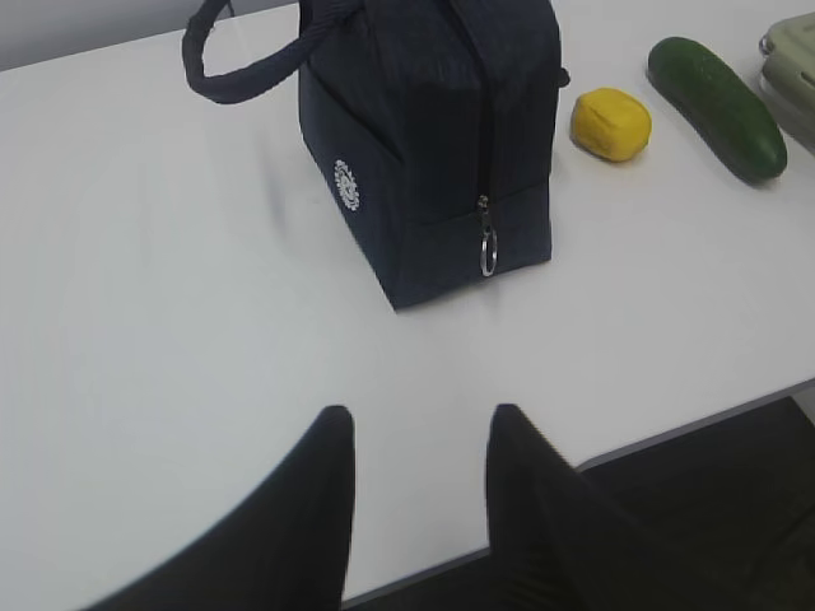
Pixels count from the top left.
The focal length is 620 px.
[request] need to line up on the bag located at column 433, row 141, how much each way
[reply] right 10 millimeters / up 24 millimeters
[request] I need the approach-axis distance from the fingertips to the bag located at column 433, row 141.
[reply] ~258 millimeters
